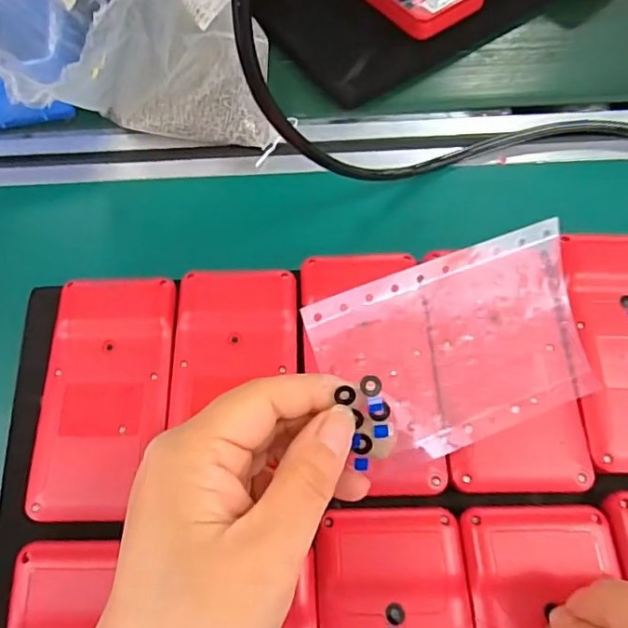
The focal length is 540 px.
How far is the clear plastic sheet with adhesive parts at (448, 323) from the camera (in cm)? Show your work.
Edges: (320, 372), (565, 279)
Physical span: about 9.6 cm
Apparent span = sqrt((565 - 320)^2 + (372 - 279)^2) = 262 px
Distance = focal length * physical span / apparent span = 540 * 9.6 / 262 = 19.8 cm
